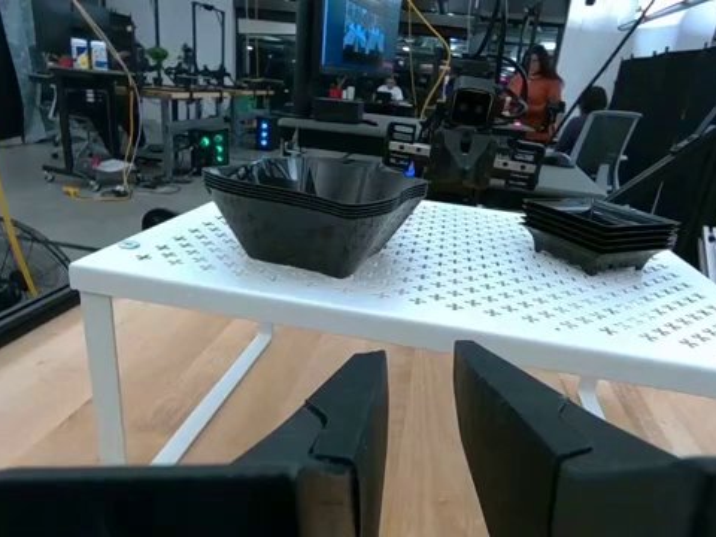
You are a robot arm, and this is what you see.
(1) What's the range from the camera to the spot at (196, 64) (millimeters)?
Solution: I'd say 3886 millimeters.
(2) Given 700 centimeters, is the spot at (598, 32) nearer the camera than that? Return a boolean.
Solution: true
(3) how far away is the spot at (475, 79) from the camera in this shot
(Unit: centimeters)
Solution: Around 55.2 centimeters.
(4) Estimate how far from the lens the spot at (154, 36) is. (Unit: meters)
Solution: I'd say 3.785 meters.
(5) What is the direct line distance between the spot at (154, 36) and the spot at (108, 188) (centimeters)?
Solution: Roughly 126.6 centimeters in a straight line.
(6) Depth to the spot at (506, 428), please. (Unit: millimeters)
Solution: Approximately 73 millimeters.
